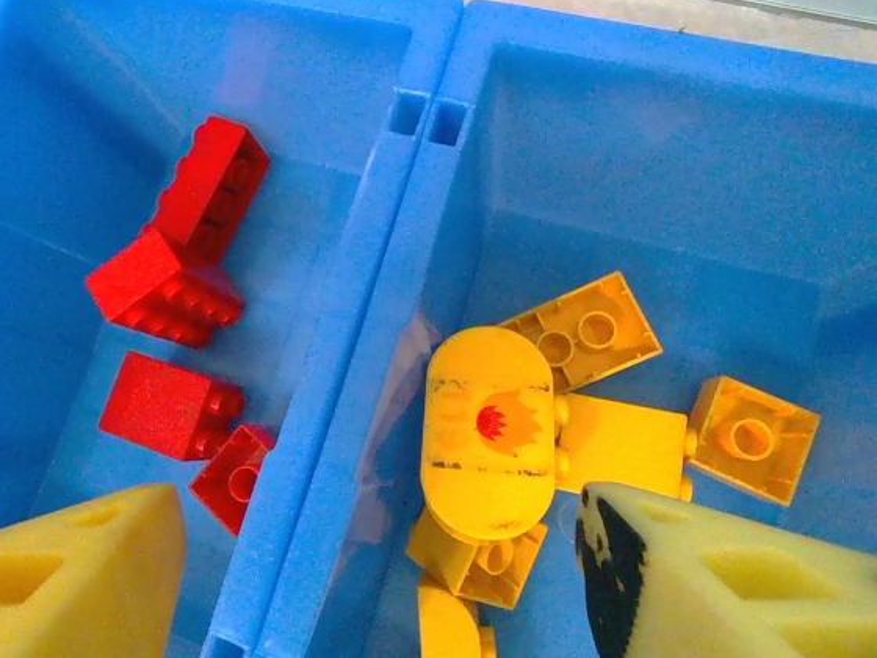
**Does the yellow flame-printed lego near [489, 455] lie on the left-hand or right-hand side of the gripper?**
right

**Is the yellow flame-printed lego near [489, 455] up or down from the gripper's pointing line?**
Down.

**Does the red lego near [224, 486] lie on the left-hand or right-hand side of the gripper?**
left

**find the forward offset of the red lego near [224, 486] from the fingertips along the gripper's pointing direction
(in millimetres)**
106 millimetres forward.

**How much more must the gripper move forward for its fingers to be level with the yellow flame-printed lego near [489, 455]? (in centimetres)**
About 7.0 centimetres.

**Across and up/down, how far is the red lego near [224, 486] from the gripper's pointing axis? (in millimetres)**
56 millimetres left and 98 millimetres down.

